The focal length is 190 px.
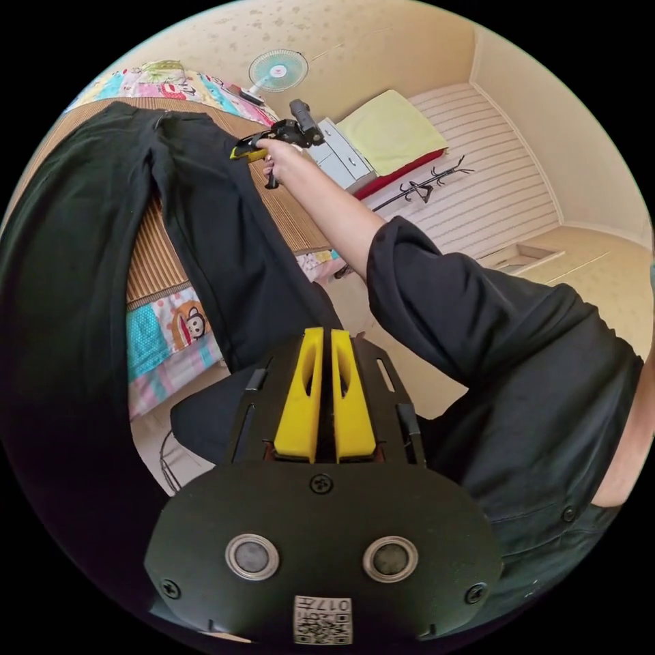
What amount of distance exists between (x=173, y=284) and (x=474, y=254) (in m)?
3.211

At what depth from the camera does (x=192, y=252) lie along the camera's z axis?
0.858 ft

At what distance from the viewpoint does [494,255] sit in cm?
203.4

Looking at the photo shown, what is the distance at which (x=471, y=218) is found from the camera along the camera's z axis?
75.83 inches

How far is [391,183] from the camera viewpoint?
6.713 feet

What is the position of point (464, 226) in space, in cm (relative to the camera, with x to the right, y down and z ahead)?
(185.3, -150.2, 202.5)

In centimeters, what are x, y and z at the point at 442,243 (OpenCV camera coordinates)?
(159.1, -128.9, 228.1)

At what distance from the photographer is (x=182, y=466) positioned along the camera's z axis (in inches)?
22.77

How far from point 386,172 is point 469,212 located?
125.9 centimetres

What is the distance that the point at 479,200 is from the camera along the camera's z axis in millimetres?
1744

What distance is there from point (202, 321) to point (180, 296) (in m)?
0.060

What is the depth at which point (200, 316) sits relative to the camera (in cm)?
29.0

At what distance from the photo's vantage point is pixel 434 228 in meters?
2.198

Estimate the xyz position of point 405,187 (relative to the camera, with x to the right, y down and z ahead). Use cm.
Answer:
(100.8, -196.3, 201.5)

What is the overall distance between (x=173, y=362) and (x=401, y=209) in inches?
114.61

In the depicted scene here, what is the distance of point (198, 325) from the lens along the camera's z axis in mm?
290

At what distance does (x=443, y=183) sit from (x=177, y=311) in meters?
3.063
